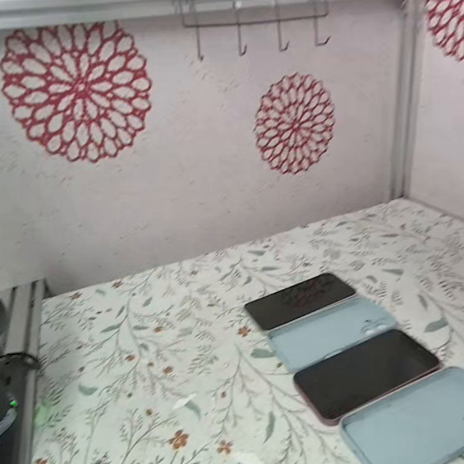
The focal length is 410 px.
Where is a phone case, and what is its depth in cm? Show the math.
Pixel: (405, 434)
Endpoints: (409, 384), (448, 461)
Size in pixels = √((448 - 409)² + (461 - 384)²) = 86 px
Actual size ≈ 7.8 cm
Distance from the camera = focal length · actual size / size in pixels = 410 · 7.8 / 86 = 37.2 cm
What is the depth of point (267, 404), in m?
0.418
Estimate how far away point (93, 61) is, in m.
0.610
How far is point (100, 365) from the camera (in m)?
0.495
